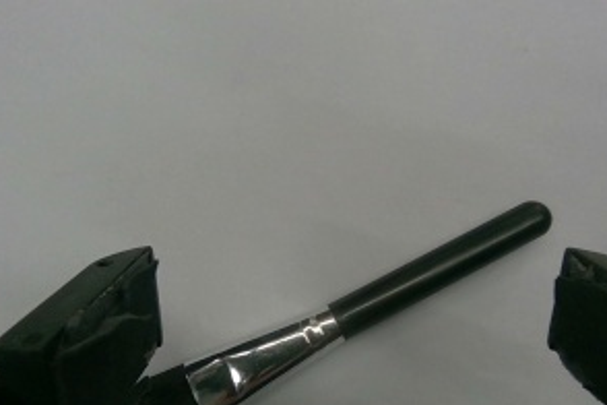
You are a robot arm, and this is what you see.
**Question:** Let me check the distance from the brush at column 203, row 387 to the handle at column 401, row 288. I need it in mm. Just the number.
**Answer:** 64

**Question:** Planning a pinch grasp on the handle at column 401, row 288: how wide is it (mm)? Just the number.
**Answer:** 11

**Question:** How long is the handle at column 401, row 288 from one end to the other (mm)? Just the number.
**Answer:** 72

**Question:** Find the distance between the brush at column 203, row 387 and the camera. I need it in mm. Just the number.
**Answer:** 128

